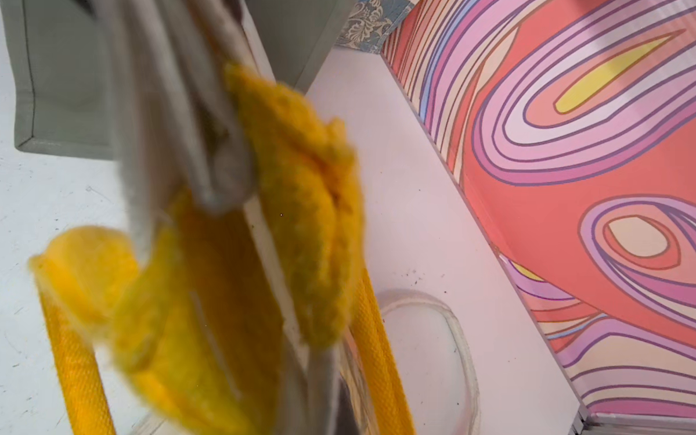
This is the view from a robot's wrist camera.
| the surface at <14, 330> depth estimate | 12 inches |
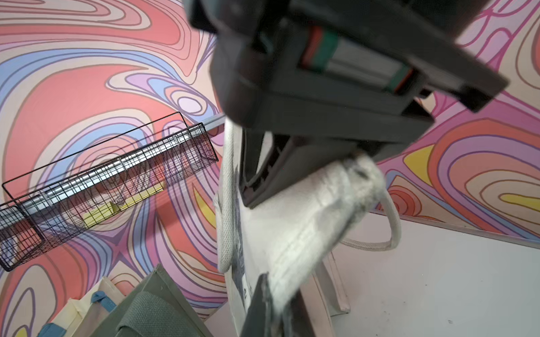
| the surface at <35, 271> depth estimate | 20 inches |
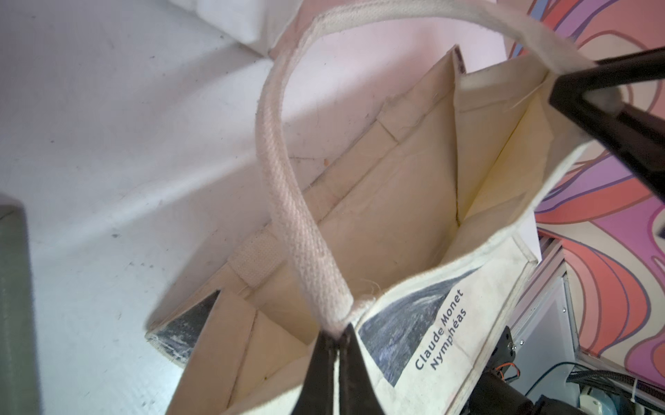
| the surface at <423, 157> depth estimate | 10 inches |
